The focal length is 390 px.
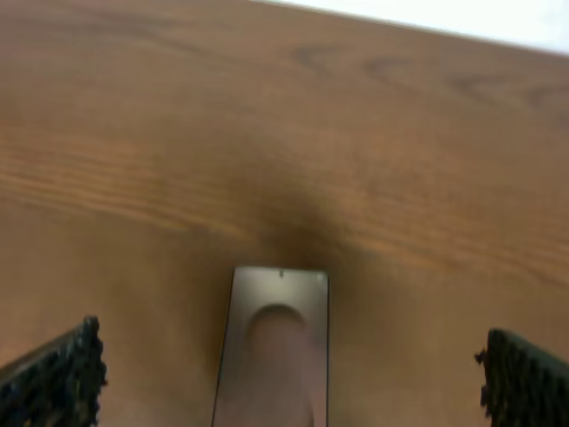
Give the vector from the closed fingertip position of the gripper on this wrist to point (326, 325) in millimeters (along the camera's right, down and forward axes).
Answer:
(28, 50, 193)

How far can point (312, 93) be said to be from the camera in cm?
42.2

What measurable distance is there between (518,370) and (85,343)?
9.5 centimetres

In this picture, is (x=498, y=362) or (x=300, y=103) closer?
(x=498, y=362)

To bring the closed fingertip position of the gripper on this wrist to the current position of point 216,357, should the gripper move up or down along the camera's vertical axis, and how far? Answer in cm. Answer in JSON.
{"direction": "down", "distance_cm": 6.9}

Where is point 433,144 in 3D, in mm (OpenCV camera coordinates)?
(157, -73, 399)

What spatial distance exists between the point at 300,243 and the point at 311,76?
0.692ft

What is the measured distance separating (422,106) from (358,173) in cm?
13.1

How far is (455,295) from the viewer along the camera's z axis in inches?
12.38

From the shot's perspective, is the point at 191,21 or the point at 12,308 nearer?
the point at 12,308

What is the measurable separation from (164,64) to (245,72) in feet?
0.291

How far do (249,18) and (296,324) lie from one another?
382mm

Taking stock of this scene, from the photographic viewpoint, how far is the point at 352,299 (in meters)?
0.307

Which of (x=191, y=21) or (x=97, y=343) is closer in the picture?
(x=97, y=343)

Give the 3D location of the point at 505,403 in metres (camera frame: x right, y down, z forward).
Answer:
(0.050, 0.043, 0.084)

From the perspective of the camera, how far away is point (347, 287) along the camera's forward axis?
0.312 m

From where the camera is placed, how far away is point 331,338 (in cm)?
29.1

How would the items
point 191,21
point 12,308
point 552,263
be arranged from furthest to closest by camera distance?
point 191,21 → point 552,263 → point 12,308

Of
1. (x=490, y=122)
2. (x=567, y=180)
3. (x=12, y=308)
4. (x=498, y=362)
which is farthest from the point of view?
(x=490, y=122)

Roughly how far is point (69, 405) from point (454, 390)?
27.4 centimetres

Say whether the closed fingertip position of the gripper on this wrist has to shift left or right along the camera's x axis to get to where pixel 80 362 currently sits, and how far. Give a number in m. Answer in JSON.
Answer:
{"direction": "left", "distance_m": 0.049}

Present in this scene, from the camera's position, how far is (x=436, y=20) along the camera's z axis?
0.499 meters

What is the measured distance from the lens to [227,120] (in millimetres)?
392

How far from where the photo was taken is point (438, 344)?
11.55 inches

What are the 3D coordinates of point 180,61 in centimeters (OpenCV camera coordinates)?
(-11.4, -16.9, 43.1)

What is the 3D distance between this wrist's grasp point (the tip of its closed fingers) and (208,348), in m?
0.204

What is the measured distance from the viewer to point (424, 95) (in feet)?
1.435
